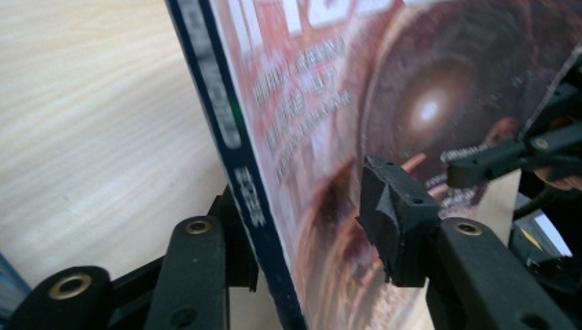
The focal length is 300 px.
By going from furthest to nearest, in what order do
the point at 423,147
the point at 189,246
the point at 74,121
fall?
1. the point at 74,121
2. the point at 423,147
3. the point at 189,246

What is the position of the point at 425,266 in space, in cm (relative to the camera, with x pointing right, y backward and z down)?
(3.4, -7.6, 2.6)

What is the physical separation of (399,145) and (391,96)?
0.03 meters

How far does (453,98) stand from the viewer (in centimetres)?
14.1

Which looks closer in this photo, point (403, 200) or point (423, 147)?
point (403, 200)

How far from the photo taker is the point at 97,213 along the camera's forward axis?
0.19m

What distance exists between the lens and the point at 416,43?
0.402 feet

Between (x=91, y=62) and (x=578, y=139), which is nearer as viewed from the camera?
(x=578, y=139)

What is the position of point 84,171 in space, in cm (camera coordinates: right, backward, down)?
(-13.9, -19.8, 0.4)

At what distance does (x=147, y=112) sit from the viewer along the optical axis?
24.1 cm

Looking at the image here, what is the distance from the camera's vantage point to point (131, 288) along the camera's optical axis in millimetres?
63

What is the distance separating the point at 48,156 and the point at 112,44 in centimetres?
12.3

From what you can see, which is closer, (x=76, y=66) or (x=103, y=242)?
(x=103, y=242)

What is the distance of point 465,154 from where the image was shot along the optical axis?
0.17 metres

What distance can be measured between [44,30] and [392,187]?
30.9 centimetres

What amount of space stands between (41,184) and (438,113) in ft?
0.77

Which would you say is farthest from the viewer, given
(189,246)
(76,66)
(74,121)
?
(76,66)

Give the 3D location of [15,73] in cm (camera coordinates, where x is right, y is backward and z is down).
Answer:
(-20.3, -21.7, -6.8)

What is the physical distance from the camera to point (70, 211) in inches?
7.15

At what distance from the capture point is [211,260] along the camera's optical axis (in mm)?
60

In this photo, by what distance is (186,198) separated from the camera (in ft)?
0.70

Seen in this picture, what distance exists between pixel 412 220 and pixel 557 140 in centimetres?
13.6
